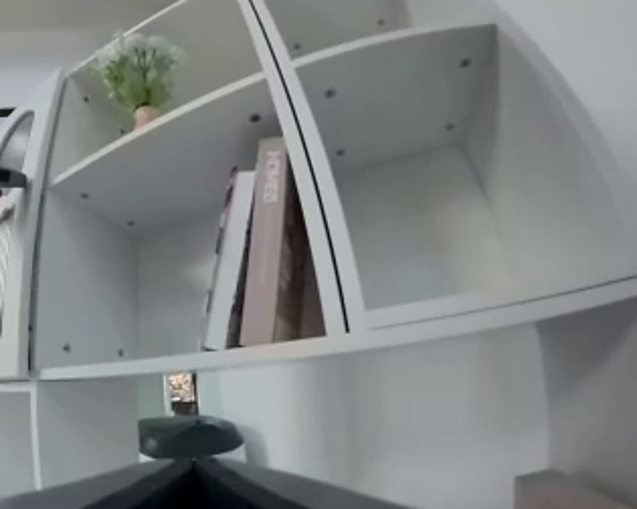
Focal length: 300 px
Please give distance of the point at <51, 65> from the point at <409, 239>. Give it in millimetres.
roughly 3713 mm
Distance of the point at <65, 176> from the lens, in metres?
The point at <65, 176> sits about 0.366 m away.
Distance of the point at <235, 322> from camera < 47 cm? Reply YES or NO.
YES
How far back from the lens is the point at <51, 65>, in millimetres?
2126 mm from the camera.
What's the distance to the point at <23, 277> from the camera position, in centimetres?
29.2 cm or so.
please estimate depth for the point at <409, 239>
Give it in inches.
I'd say 20.9 in.
